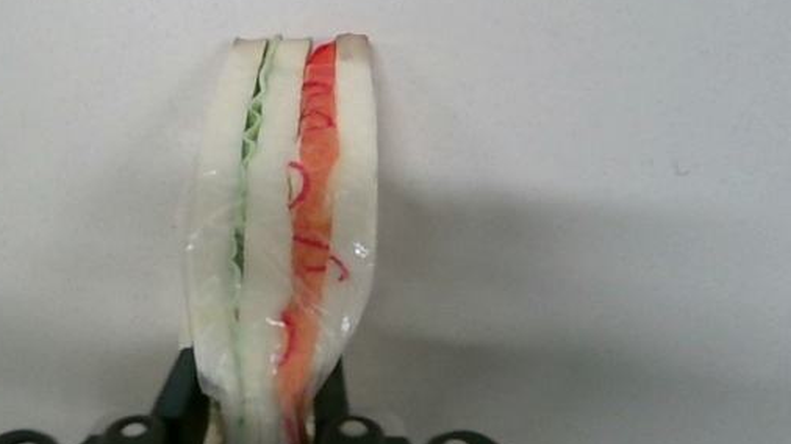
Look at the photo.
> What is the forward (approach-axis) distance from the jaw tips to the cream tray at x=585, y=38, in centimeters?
5.6 cm ahead.
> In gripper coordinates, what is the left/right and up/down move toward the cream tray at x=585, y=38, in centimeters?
Move 10.6 cm right and 9.4 cm up.
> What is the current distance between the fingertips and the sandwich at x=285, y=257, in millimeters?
Something like 42 mm.
